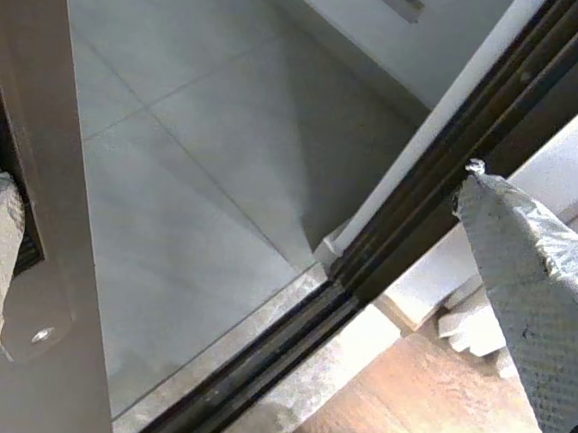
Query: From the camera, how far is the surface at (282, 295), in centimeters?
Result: Roughly 122 cm.
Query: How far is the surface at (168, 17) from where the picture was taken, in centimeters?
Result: Roughly 155 cm.
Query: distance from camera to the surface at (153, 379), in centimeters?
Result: Roughly 109 cm.
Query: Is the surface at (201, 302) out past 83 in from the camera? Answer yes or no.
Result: No.
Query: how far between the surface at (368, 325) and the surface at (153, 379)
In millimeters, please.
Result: Roughly 473 mm.
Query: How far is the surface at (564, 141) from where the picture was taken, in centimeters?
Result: Roughly 78 cm.
